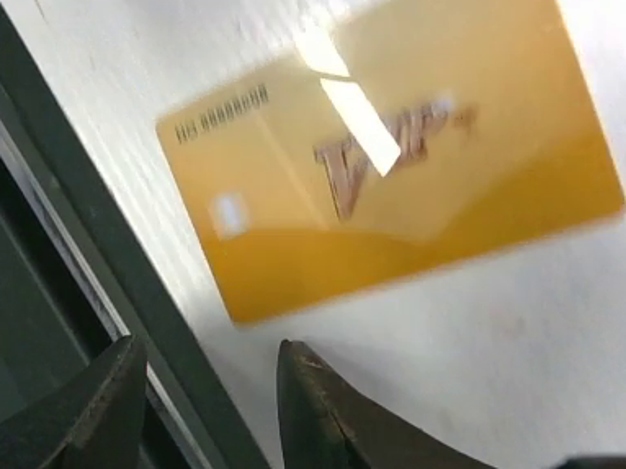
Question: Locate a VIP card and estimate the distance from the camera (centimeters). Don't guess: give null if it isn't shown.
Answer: (389,195), 13.1 cm

